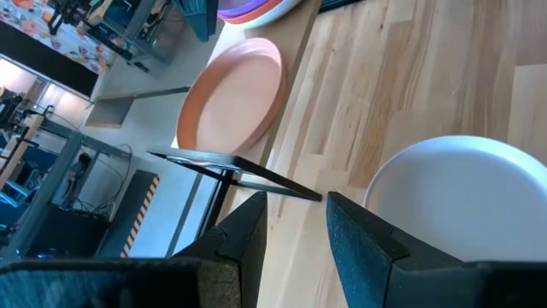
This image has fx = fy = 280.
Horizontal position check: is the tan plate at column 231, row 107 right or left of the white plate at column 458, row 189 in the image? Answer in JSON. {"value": "left"}
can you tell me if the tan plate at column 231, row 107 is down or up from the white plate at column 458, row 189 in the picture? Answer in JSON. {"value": "up"}
